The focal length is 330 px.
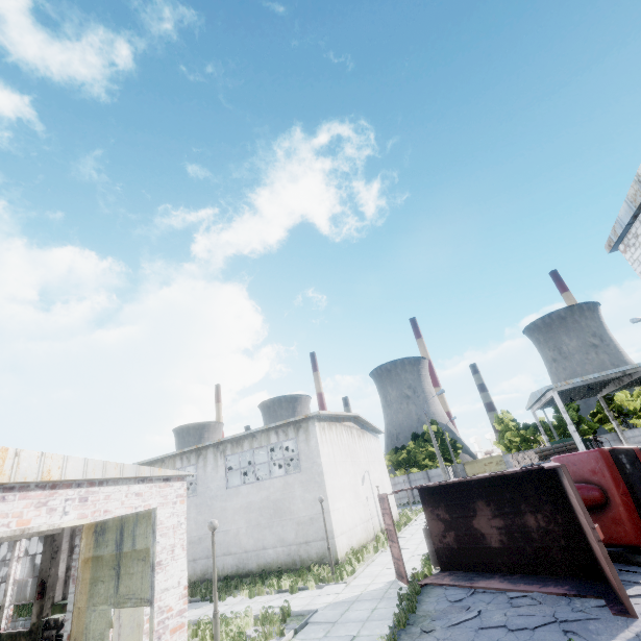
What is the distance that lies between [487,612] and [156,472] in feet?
33.7

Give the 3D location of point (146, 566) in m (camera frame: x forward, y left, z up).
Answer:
(6.98, 3.72, -5.28)

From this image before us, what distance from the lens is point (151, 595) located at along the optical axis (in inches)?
263

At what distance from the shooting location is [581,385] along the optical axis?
93.5 feet

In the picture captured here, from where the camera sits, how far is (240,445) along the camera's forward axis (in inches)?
881

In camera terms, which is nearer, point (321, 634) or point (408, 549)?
point (321, 634)

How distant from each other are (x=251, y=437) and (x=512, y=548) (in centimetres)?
1574

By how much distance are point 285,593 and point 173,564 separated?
6.79 m

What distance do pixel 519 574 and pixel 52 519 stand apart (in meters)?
13.6

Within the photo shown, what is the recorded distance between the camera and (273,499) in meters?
20.1

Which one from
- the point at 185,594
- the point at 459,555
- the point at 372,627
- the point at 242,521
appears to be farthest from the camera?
the point at 242,521

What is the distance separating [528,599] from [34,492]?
12.9 meters

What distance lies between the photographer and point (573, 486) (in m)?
8.18

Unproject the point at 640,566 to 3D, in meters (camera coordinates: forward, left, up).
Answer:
(9.77, -9.38, -7.27)

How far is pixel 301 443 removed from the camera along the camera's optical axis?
2072 cm

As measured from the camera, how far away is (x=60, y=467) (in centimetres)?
812

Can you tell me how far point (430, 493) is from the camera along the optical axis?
13610 millimetres

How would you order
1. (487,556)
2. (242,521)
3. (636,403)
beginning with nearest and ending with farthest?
(487,556)
(242,521)
(636,403)

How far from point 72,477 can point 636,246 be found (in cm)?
2158

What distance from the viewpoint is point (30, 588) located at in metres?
25.1

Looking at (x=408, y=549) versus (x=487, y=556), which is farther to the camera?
(x=408, y=549)

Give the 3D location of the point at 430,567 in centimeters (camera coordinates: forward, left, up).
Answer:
(1340, -447, -1008)

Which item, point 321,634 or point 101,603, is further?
point 321,634
